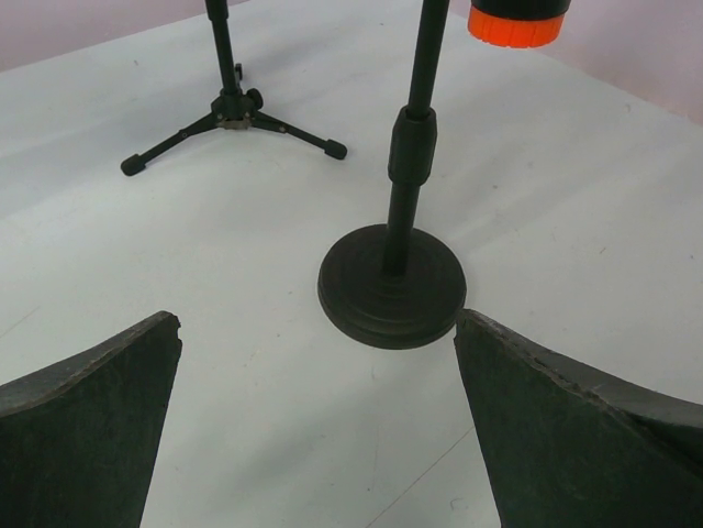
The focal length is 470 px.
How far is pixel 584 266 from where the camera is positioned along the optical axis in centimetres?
38.3

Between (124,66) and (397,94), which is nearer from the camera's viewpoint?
(397,94)

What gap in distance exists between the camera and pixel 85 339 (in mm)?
324

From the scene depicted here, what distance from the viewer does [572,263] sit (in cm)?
38.5

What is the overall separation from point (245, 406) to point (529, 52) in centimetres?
56.6

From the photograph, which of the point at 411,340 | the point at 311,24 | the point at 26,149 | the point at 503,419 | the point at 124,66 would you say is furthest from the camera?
the point at 311,24

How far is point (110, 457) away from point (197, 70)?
0.571 meters

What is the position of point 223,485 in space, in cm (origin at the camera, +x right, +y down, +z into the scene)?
(-7.4, 12.7, 26.6)

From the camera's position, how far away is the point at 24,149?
46.6 centimetres

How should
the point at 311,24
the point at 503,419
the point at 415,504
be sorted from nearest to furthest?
the point at 503,419, the point at 415,504, the point at 311,24

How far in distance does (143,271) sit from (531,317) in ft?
0.976

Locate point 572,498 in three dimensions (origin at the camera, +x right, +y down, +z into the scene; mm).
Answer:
(39, 41, 85)

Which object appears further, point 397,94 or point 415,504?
point 397,94

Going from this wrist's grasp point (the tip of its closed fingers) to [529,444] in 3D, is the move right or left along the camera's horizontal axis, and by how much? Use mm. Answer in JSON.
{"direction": "right", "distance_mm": 48}

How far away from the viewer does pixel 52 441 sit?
75mm

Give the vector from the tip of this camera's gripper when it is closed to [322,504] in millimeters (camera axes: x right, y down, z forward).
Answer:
(-5, 117, 113)

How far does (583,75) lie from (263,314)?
0.490 m

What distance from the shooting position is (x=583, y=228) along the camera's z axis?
1.350 feet

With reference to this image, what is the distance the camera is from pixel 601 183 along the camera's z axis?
451 millimetres

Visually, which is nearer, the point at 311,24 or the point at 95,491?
the point at 95,491

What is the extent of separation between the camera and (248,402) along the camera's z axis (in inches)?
11.78

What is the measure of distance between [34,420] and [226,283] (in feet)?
0.968

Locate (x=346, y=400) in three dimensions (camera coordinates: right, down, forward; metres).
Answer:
(-0.004, 0.088, 0.303)

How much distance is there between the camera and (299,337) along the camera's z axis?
13.10 inches

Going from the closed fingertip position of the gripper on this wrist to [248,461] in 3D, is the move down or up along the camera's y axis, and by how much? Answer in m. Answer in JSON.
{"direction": "down", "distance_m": 0.099}

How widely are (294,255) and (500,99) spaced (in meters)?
0.319

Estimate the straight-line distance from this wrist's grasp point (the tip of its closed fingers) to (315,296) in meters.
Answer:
0.208
